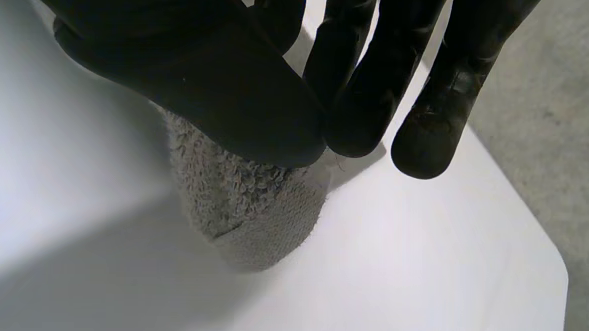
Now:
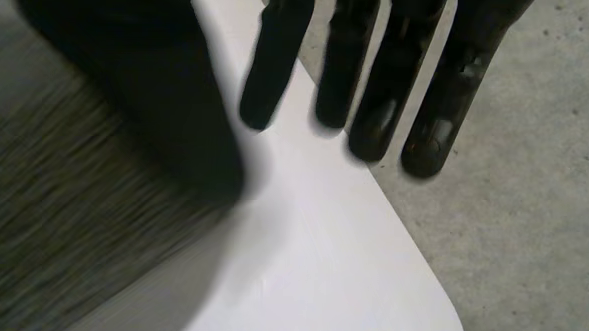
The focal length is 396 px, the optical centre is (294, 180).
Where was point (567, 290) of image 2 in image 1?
out of view
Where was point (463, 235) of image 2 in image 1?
[567, 192]
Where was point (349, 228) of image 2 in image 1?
[455, 187]
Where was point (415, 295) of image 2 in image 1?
[513, 237]
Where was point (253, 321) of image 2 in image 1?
[391, 232]
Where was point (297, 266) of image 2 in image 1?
[415, 208]
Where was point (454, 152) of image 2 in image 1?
[555, 122]
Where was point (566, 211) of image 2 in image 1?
out of view
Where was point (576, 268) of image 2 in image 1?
out of view
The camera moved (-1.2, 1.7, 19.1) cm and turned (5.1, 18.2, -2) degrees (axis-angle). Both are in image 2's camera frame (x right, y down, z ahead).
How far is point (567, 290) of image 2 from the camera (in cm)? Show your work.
Same point in image 1: out of view, so can't triangulate
Depth ≈ 51.2 cm
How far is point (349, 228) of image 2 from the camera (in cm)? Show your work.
Same point in image 1: (455, 187)
Lens distortion: small
Corrected for the turn = (455, 187) rotated by (-5.1, -18.2, 2) degrees = (321, 224)
Disparity in x = 321 − 349 = -28 px
Pixels from centre = 321 − 294 = 27 px
Depth = (focal length × move right − pixels from centre × move ahead) / disparity = (396 × (-1.2) − 27 × 19.1) / (-28) = (-475.2 − 515.7) / (-28) = -990.9 / (-28) = 35.4 cm
